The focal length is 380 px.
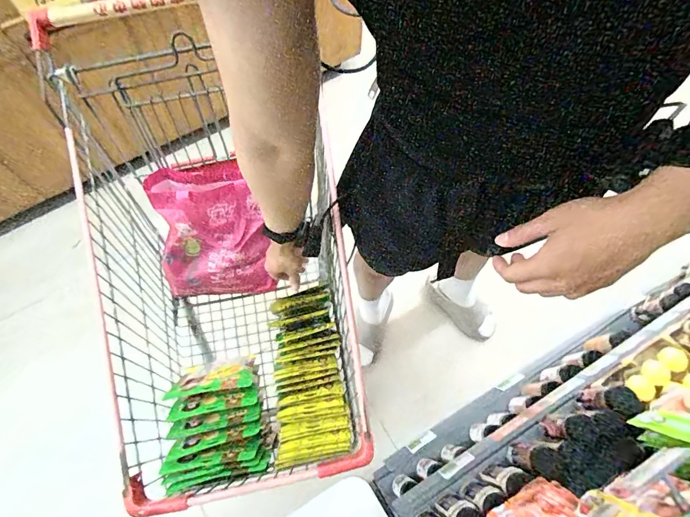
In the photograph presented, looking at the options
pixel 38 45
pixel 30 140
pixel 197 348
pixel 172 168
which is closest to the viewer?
pixel 38 45

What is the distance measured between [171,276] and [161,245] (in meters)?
0.112

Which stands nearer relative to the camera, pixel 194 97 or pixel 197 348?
pixel 194 97

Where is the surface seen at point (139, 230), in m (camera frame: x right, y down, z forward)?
(-0.447, -0.061, 0.796)

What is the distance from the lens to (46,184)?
4.242 feet

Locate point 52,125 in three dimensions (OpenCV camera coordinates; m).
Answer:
(-0.998, -0.456, 1.227)

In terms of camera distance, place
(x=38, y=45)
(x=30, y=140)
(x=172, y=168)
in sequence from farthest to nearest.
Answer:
(x=30, y=140), (x=172, y=168), (x=38, y=45)

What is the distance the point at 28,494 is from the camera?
718mm

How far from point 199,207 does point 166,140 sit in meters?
0.155

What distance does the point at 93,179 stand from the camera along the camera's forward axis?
0.679 meters

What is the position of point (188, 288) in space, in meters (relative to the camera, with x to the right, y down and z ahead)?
(-0.361, 0.068, 0.852)

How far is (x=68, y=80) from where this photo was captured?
0.621 metres

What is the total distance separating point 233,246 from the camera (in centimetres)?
80.4

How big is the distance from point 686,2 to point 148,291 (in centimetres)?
83.1

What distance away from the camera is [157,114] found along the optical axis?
26.99 inches

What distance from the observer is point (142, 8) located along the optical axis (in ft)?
2.078

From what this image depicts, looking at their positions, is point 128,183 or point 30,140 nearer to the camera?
point 128,183

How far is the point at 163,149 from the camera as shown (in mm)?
739

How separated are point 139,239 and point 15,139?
68.7 centimetres

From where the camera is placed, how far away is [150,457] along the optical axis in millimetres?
597

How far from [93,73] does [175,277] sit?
1.390 ft

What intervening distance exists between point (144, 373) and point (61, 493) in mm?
451

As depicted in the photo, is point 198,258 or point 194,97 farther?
point 198,258
